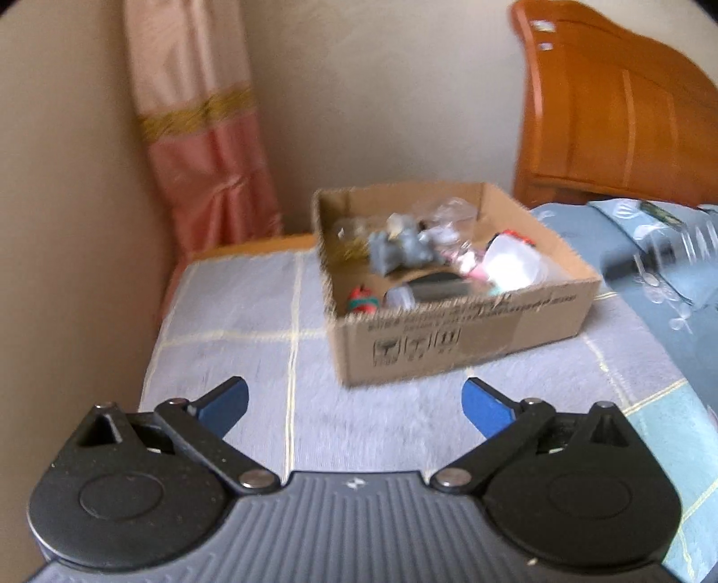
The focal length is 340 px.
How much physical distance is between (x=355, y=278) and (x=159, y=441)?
0.943ft

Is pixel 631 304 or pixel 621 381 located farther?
pixel 631 304

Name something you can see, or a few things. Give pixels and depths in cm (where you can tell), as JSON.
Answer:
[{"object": "headboard", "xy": [619, 108]}, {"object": "curtain", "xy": [202, 135], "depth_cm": 50.9}, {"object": "glossy translucent plastic tub", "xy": [512, 265], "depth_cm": 27.3}, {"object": "box", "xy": [467, 332], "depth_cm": 24.8}]

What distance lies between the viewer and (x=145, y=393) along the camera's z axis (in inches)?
10.05

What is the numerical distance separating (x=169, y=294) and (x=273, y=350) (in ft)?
1.583

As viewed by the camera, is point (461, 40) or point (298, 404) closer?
point (298, 404)

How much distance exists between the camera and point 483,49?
67.2 cm

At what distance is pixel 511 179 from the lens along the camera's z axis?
3.055 feet

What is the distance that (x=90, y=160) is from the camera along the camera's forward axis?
377mm

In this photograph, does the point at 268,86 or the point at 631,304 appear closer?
the point at 631,304

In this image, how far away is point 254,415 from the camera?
247mm

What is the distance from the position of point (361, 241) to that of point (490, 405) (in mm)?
267

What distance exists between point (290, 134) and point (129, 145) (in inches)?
18.19

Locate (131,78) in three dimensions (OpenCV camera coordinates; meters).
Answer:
(-0.419, -0.417, 0.411)

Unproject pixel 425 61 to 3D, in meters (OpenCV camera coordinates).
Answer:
(0.186, -0.640, 0.708)

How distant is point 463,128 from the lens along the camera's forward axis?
834mm

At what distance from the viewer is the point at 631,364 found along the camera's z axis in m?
0.257

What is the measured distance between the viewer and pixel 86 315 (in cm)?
39.5
